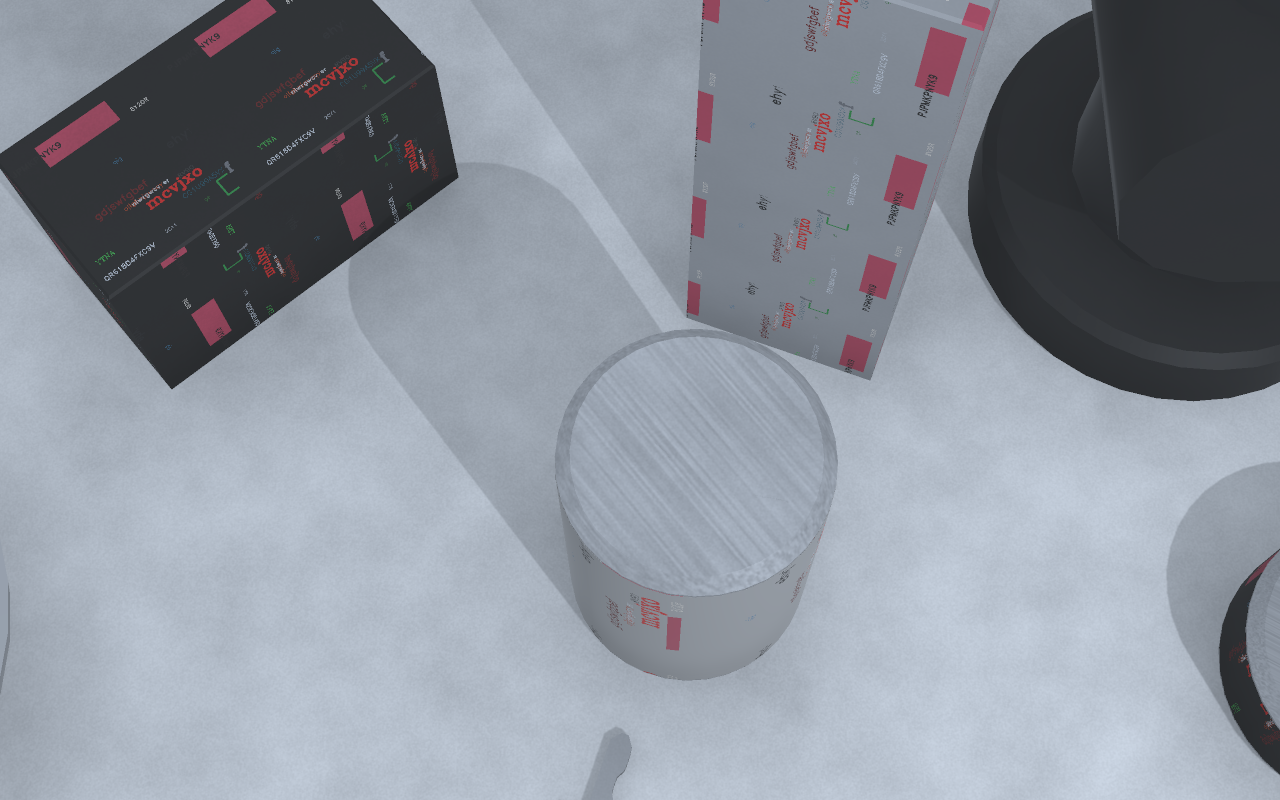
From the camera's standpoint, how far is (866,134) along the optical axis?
436 mm

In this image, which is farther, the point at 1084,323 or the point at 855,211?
the point at 1084,323

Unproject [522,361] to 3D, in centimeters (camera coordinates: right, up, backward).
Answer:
(-3.9, 1.3, -57.7)

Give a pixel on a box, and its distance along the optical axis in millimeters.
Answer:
(236,168), 521 millimeters

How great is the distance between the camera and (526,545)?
0.554 meters

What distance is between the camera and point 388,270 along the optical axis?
589mm

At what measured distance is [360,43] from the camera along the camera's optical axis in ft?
1.760

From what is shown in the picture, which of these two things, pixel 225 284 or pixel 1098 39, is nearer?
pixel 1098 39

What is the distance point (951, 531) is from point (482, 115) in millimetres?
218

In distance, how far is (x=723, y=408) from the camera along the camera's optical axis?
1.485 ft

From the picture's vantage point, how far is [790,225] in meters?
0.495

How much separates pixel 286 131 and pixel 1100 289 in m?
0.258

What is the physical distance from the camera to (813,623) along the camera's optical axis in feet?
1.785

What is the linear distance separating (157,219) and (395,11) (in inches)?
5.98

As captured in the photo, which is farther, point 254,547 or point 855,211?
point 254,547

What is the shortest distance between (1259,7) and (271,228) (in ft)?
0.964

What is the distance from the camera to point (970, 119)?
1.999 ft

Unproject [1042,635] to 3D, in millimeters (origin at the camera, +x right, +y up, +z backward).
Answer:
(126, -74, -542)
